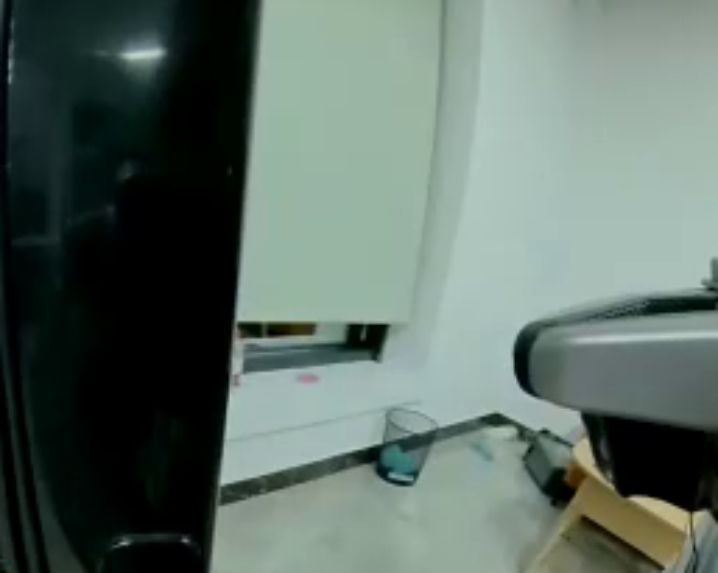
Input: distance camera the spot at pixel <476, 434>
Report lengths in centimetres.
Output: roughly 238.3 centimetres
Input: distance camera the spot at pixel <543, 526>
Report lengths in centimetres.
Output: roughly 163.1 centimetres
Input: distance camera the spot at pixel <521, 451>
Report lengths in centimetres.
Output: roughly 231.6 centimetres
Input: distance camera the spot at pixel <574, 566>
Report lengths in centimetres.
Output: roughly 140.5 centimetres
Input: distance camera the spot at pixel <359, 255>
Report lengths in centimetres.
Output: roughly 171.9 centimetres
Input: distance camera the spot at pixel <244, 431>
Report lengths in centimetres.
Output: roughly 126.4 centimetres
